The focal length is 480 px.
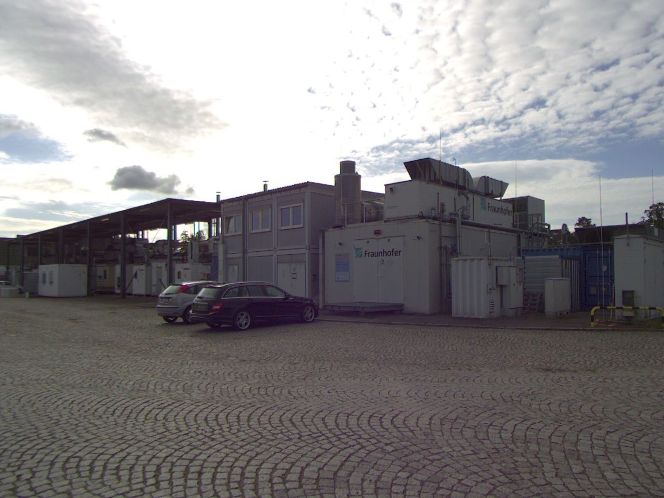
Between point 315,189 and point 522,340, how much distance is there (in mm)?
13582

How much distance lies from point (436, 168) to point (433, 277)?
4.63 meters

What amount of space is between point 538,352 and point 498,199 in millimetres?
14859

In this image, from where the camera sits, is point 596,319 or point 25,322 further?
point 25,322

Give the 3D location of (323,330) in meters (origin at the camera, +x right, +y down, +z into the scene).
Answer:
(-0.24, 2.24, 13.65)

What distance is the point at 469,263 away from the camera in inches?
660

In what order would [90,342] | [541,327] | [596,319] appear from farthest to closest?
[596,319] → [541,327] → [90,342]

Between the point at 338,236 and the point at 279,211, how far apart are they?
4.27 metres

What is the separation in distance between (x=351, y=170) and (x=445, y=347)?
12.3 metres

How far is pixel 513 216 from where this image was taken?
2549cm

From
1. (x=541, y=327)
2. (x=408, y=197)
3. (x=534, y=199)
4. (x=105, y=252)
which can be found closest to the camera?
(x=541, y=327)

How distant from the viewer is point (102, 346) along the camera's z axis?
432 inches

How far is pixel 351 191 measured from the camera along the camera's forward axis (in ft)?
70.8

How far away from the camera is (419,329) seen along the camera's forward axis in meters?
13.5

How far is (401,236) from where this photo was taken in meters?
18.8

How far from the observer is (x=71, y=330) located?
562 inches

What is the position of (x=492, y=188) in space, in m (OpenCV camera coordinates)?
(7.88, -2.84, 23.70)

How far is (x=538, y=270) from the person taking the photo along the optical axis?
18828mm

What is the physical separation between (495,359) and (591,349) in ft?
8.43

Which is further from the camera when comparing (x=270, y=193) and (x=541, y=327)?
(x=270, y=193)

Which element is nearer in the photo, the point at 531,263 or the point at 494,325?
the point at 494,325

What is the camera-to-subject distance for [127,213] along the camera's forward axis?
39.1 m

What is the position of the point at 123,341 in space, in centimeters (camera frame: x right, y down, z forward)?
(-521, 222, 1180)
